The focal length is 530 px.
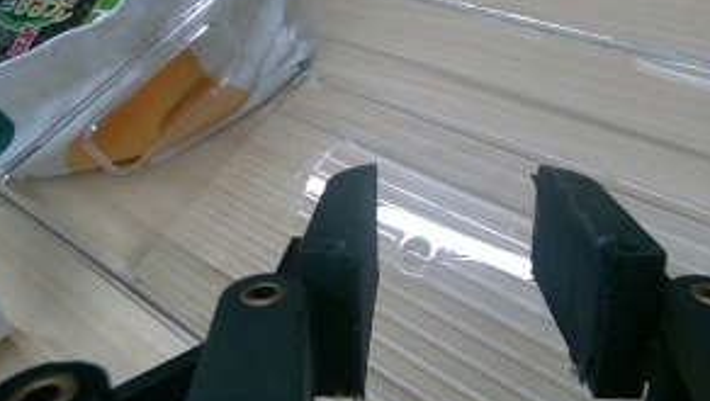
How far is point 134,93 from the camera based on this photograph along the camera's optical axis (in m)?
0.262

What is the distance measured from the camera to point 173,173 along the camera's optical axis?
303 mm

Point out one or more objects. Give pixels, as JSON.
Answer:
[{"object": "clear tray", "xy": [677, 66]}]

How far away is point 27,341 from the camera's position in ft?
0.873

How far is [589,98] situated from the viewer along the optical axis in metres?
0.257

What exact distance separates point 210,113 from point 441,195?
0.460 feet

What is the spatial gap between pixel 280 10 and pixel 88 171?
0.144 m

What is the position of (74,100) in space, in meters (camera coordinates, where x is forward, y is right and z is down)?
(0.252, -0.127, -0.046)

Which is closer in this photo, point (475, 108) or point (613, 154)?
point (613, 154)

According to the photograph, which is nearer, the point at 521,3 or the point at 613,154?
the point at 613,154

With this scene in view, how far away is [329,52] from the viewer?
12.96 inches

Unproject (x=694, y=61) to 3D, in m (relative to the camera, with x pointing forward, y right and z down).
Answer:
(0.252, 0.175, -0.072)

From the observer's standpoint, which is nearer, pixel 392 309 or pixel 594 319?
pixel 594 319

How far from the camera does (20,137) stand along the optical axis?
266 mm

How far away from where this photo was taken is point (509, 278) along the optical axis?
217 mm

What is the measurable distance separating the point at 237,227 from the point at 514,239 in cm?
13.5

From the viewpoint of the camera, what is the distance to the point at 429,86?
0.290 metres

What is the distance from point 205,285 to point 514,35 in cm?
21.5
